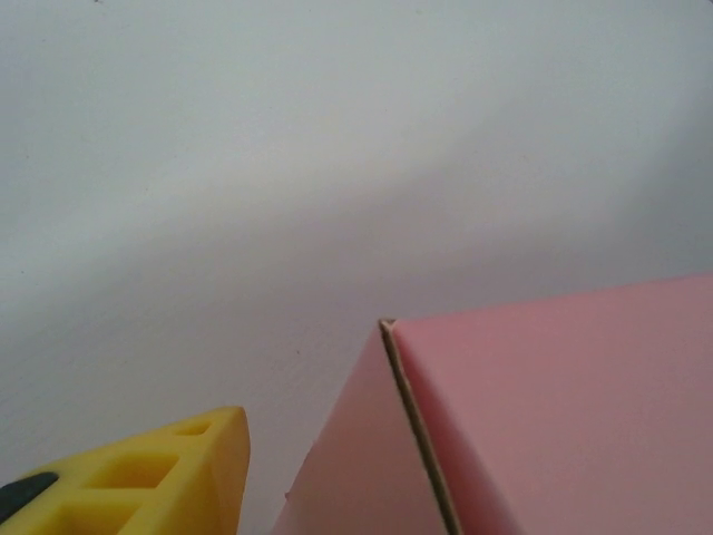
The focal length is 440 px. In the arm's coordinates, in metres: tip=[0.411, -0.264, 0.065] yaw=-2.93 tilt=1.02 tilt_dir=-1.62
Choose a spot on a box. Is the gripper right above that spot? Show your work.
Box: at (535, 424)
Going straight down, the gripper lands at: (361, 429)
Gap right in the image ~ 0.007 m
Gap up in the image ~ -0.005 m
Image right, in the arm's axes = (cos(yaw), sin(yaw)) = (cos(-2.93), sin(-2.93)) = (-0.978, -0.210)
Image up, in the arm's axes = (-sin(yaw), cos(yaw)) = (0.210, -0.978)
Move = gap right * image right + gap up * image up = 0.007 * (-0.978, -0.210) + (-0.005) * (0.210, -0.978) = (-0.008, 0.003) m
Target = tip + move = (0.411, -0.264) + (-0.008, 0.003) = (0.403, -0.261) m
Length of the move = sqrt((-0.008)**2 + 0.003**2) = 0.009 m
Lined up (within 0.02 m)? 0.009 < 0.02, so yes
